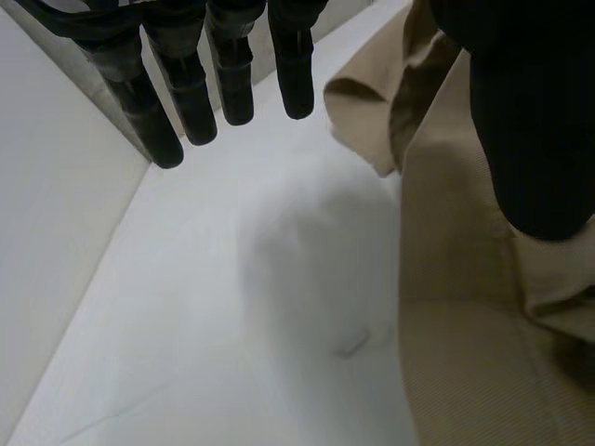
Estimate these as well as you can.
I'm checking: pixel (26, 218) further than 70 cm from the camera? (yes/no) no
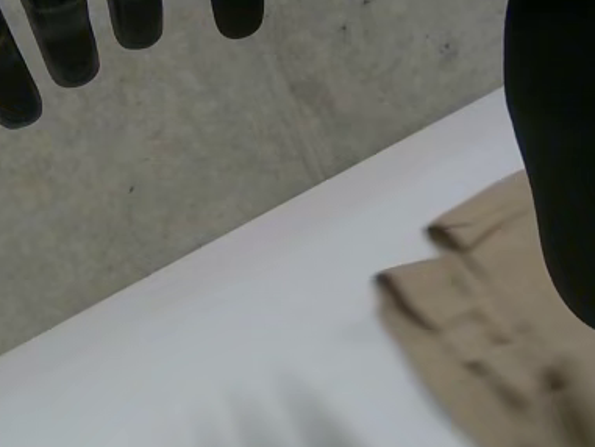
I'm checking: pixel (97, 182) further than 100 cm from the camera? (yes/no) no
